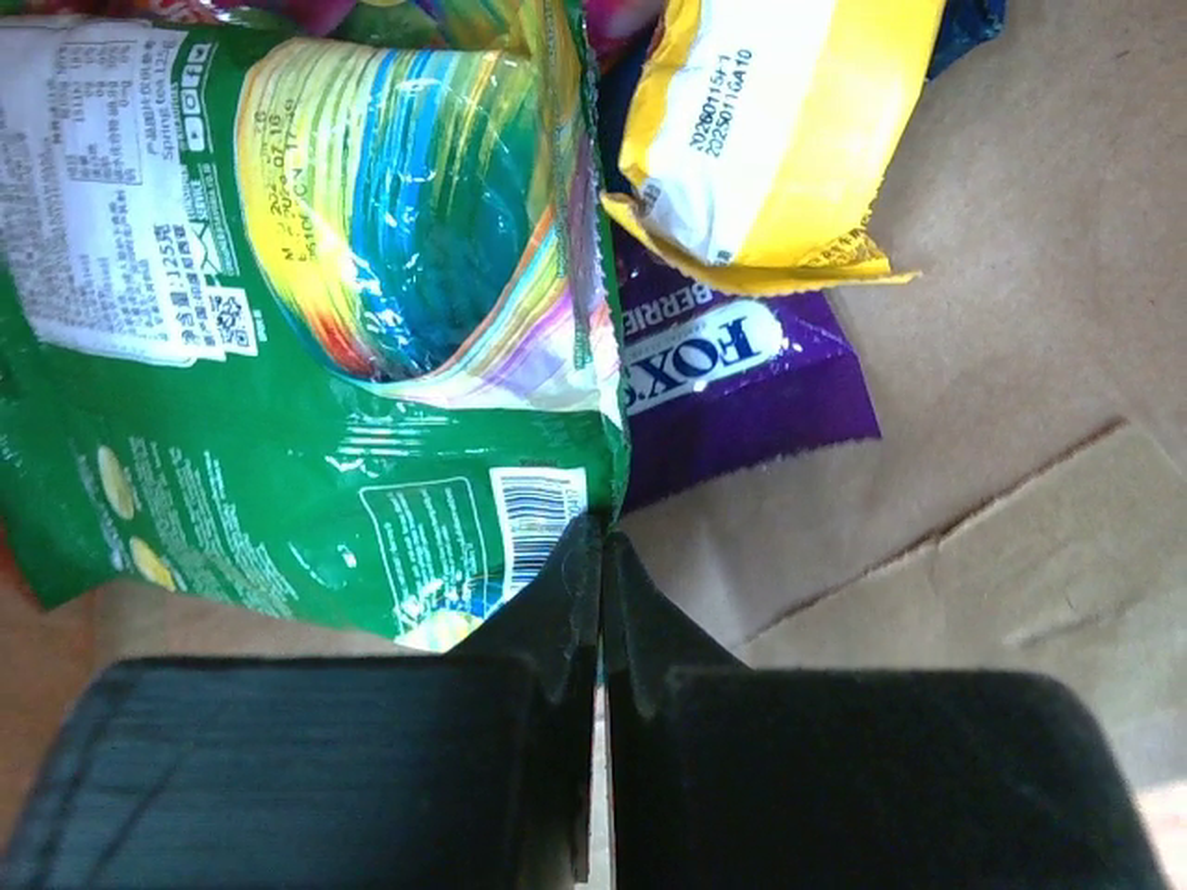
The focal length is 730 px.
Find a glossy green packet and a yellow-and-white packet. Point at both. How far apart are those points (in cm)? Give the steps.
Glossy green packet: at (279, 464), depth: about 14.5 cm
Yellow-and-white packet: at (778, 130), depth: about 10.9 cm
Offset in the image plane: about 10.5 cm
Depth offset = 14.5 - 10.9 = 3.6 cm
Total distance = sqrt(offset in the image plane^2 + depth offset^2) = sqrt(10.5^2 + 3.6^2) = 11.1 cm
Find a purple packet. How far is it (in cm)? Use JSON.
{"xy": [750, 371], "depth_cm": 15.1}
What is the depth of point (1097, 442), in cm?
11.8
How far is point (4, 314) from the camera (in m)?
0.154
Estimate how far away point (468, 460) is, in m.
0.137
